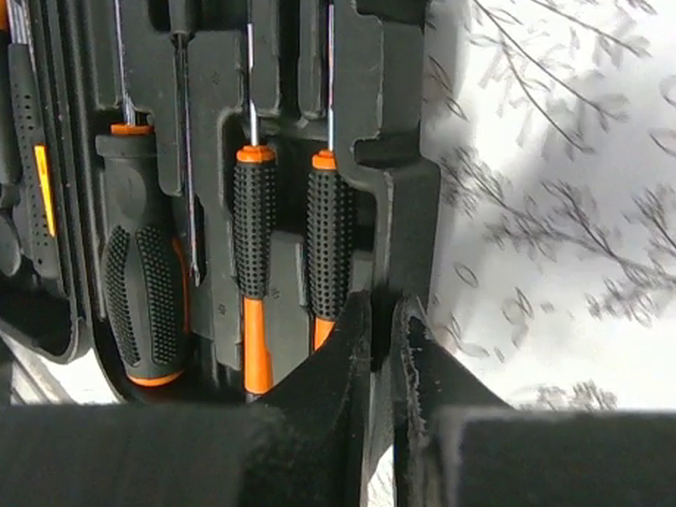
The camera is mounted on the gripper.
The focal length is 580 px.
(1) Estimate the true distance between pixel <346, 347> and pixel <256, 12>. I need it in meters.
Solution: about 0.095 meters
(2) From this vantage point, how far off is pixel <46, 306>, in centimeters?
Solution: about 30.1 centimeters
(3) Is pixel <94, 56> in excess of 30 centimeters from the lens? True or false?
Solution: false
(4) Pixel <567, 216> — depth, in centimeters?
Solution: about 13.6 centimeters
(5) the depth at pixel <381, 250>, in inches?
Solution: about 5.5 inches
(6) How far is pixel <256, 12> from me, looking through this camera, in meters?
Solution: about 0.151 meters
